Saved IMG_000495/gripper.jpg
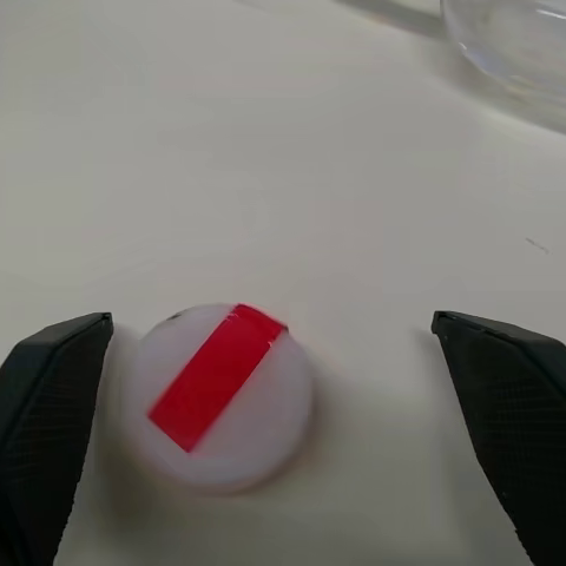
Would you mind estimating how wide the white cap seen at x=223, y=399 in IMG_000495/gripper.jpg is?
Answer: about 35 mm
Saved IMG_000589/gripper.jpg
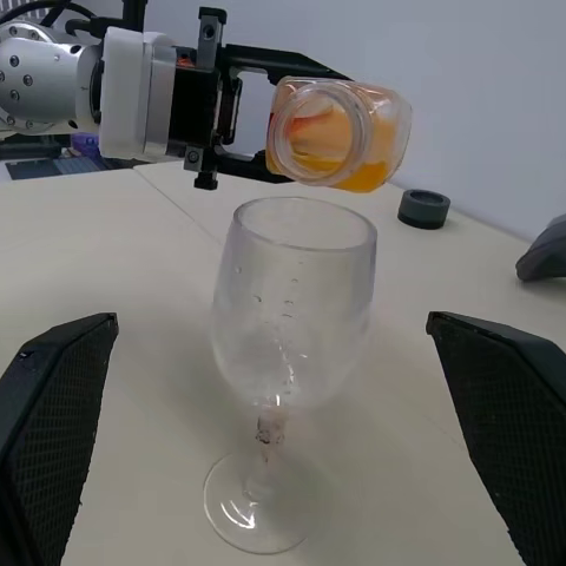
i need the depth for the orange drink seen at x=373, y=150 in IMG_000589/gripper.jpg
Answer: about 206 mm
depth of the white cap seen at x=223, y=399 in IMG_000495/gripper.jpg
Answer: about 83 mm
